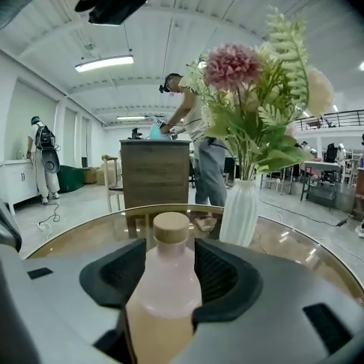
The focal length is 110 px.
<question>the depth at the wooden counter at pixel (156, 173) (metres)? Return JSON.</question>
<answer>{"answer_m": 0.730}</answer>
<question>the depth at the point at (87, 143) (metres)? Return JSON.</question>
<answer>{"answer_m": 3.425}</answer>
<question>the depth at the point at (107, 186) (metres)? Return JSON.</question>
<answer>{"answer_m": 0.767}</answer>
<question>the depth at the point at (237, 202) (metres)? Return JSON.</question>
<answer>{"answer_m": 0.168}</answer>
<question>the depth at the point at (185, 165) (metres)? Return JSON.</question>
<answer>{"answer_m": 0.770}</answer>
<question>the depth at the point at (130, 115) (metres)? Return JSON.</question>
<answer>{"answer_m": 3.755}</answer>
